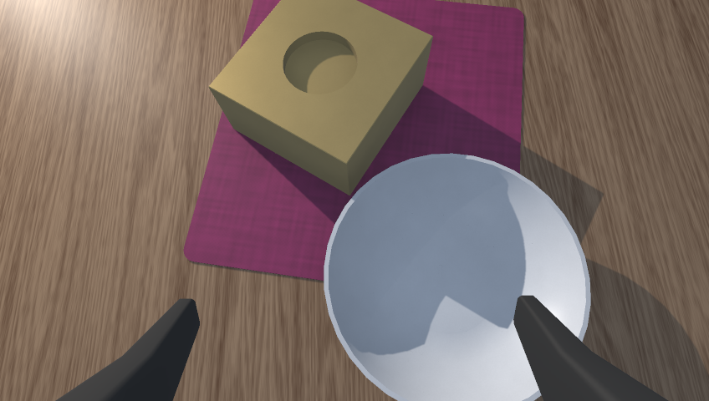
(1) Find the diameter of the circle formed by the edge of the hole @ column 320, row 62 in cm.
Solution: 5.4
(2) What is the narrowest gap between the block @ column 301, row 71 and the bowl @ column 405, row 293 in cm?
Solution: 1.2
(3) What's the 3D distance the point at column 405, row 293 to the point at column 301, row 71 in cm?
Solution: 17.9
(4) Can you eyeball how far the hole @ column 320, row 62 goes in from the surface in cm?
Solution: 0.9
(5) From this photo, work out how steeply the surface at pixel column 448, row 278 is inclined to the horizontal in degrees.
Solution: 0
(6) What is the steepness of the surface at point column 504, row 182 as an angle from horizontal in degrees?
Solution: 55
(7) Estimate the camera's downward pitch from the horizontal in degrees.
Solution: 71
